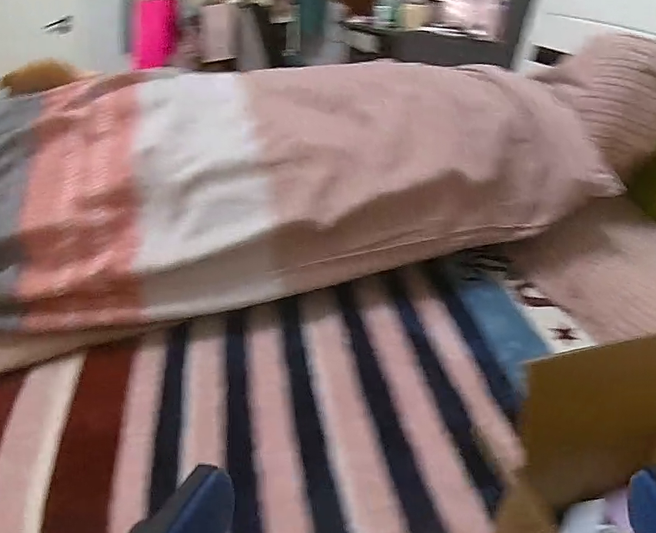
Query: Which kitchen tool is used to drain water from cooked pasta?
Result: A colander
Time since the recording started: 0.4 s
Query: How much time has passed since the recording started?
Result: 0.4 seconds have passed since the recording started.
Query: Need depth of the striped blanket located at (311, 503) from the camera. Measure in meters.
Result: approx. 0.344 m
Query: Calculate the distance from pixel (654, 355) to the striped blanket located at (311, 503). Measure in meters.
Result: approx. 0.283 m
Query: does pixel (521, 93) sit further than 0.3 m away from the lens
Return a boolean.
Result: true
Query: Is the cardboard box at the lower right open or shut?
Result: Open
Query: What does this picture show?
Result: A long pillow or bolster with pink, white, coral and grey sections lies across a bed with a striped cover, with an open cardboard box at the lower right and a cluttered room behind.
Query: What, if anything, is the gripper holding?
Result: Nothing visible
